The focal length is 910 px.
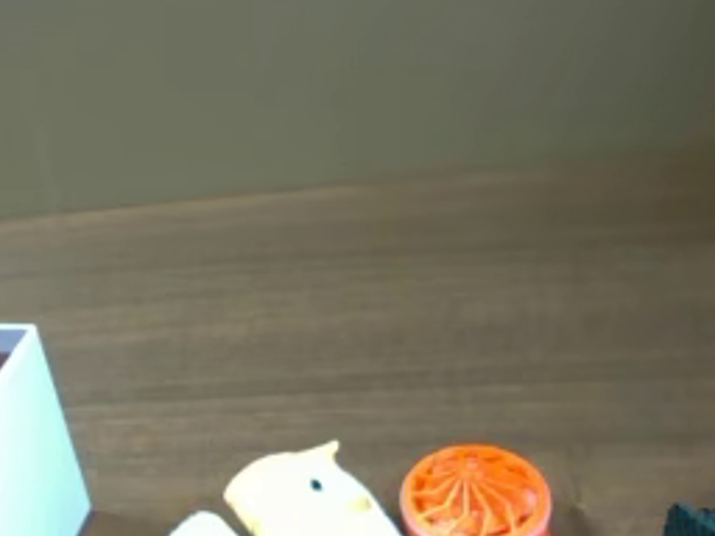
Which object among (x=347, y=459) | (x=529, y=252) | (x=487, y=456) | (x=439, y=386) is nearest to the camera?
(x=487, y=456)

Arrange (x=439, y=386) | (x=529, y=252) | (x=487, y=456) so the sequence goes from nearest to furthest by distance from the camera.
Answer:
(x=487, y=456) → (x=439, y=386) → (x=529, y=252)

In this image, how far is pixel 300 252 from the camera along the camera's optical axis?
561 millimetres

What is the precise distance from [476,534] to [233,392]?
158mm

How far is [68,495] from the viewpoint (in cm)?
36.0

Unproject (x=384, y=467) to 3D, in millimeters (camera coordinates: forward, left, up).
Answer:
(386, -10, -82)

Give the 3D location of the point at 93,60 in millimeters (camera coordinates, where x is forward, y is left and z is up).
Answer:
(588, 178, 140)

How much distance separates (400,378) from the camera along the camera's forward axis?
0.440 metres

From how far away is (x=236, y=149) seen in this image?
2.049ft

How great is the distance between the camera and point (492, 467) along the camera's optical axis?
0.346 meters

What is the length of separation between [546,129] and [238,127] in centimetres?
20.9

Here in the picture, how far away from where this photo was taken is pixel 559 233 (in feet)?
1.816

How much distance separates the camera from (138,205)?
0.643 meters

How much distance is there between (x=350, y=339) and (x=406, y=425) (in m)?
0.075

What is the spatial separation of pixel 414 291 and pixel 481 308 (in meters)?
0.040

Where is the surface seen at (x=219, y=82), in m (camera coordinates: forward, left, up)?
(0.600, 0.094, 0.126)

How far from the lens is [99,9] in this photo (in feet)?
1.872

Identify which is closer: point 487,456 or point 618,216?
point 487,456

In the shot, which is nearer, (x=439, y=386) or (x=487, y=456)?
(x=487, y=456)

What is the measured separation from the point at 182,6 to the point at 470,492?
37.6 cm

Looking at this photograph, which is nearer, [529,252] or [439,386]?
[439,386]

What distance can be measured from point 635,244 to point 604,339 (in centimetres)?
9.7

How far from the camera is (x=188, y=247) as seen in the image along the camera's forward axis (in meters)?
0.582
